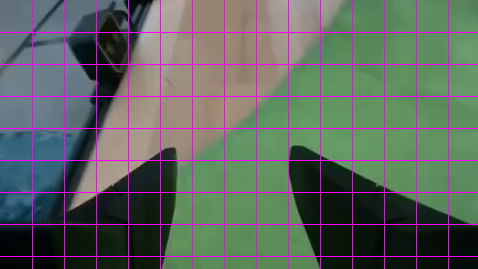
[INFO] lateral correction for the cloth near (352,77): Right.
